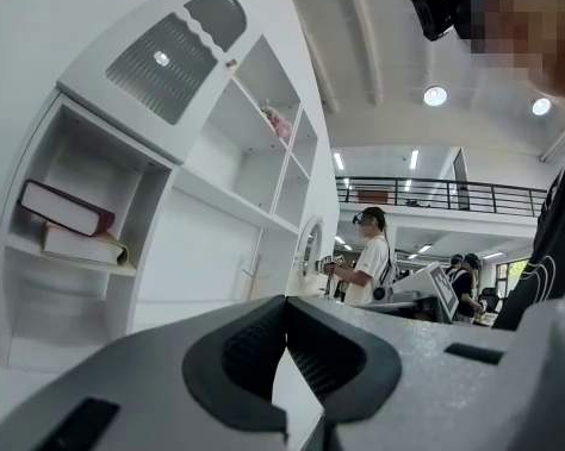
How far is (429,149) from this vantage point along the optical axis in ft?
13.716

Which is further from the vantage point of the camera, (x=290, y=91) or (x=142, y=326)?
(x=290, y=91)

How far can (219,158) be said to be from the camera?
722 mm

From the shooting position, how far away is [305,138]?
3.469 feet

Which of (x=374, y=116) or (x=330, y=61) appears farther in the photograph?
(x=374, y=116)

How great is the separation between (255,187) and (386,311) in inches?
27.30

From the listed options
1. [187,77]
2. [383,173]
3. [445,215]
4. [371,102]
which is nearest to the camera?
[187,77]

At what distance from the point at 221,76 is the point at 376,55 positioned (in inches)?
201.83

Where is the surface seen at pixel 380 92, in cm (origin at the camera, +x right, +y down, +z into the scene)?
(279.8, -371.2, 388.3)

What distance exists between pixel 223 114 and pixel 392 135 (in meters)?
5.639

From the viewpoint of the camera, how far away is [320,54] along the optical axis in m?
3.396

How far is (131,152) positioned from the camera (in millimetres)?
296

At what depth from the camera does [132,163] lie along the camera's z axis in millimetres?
368

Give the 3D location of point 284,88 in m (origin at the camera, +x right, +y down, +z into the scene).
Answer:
(0.009, -0.666, 0.731)

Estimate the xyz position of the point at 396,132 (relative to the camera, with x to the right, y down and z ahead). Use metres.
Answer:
(3.374, -2.684, 4.346)

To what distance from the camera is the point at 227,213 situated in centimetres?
80.0

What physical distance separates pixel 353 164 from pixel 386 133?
1649 mm

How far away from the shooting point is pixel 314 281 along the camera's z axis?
212.1cm

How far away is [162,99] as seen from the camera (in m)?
0.275

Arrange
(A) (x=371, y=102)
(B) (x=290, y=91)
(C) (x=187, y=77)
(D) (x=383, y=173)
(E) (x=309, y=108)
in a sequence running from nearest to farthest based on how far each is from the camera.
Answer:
(C) (x=187, y=77) < (B) (x=290, y=91) < (E) (x=309, y=108) < (A) (x=371, y=102) < (D) (x=383, y=173)

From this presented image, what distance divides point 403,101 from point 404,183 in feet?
8.100

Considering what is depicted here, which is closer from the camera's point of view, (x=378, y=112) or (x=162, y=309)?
(x=162, y=309)

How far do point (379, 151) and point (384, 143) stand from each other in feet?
1.521
